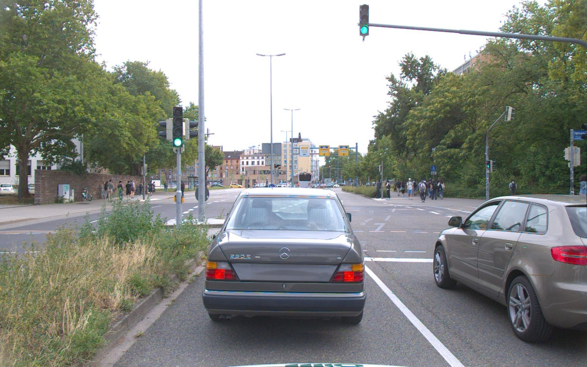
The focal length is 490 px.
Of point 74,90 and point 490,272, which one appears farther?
point 74,90

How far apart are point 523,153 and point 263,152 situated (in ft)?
77.1

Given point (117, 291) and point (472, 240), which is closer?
point (117, 291)

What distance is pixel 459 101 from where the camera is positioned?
49279mm

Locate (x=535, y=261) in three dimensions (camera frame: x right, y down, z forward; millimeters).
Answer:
(2324, 755, 4838)

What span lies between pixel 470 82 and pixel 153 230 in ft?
135

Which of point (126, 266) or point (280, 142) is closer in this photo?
point (126, 266)

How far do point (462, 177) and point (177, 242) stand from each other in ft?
132

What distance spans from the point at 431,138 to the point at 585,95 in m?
23.5

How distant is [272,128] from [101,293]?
39.4 m

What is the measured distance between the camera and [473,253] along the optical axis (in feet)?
21.3

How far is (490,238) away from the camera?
5.97 m

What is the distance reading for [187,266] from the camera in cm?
773

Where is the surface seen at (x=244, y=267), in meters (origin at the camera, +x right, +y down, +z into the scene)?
(-0.49, 0.75, 4.47)

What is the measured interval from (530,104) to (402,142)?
3065 centimetres

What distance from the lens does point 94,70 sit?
131 ft

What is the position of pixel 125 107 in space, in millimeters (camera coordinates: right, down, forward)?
(-14231, -5751, 40619)

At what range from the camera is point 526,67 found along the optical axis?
38.2 m

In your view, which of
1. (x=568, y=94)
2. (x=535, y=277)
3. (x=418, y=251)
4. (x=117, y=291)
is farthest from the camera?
(x=568, y=94)

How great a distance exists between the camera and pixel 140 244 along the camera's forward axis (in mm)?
7570

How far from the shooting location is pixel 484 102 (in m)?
44.5

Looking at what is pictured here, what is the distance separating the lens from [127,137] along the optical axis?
3542 cm

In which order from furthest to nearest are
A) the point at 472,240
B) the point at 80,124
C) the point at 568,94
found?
the point at 568,94, the point at 80,124, the point at 472,240
